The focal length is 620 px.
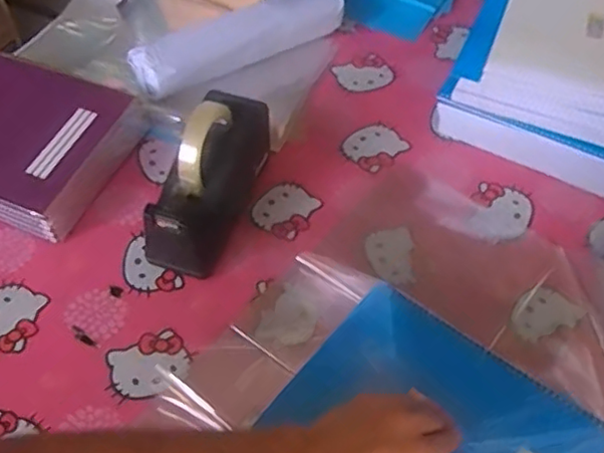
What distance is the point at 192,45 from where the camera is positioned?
86.1 cm

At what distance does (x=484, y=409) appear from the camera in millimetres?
538

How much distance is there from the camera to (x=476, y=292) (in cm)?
69.3

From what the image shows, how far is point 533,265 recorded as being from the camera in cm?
71.8

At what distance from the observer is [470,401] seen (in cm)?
54.2

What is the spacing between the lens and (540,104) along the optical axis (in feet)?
2.45

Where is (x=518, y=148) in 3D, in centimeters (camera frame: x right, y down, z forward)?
(26.8, -9.3, 80.1)

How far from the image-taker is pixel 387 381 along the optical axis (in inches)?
21.55

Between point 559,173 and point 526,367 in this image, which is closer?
point 526,367

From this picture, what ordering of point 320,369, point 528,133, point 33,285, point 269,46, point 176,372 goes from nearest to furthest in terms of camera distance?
point 320,369 < point 176,372 < point 33,285 < point 528,133 < point 269,46

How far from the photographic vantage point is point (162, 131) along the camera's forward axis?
2.788 ft

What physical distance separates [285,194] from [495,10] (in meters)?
0.33

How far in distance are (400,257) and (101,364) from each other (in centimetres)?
35.3

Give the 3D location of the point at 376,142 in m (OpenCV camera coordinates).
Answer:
(0.097, -0.106, 0.837)

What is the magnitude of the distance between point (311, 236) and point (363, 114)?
0.735 ft

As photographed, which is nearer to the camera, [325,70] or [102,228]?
[102,228]

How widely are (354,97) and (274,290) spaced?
337mm

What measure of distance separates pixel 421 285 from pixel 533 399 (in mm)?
192

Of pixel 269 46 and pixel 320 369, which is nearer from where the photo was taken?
pixel 320 369

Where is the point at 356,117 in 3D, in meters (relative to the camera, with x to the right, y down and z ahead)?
(0.073, -0.144, 0.869)

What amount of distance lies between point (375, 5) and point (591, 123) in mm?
419

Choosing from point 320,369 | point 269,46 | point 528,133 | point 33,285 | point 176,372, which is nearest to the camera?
point 320,369

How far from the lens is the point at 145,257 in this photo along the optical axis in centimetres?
71.4
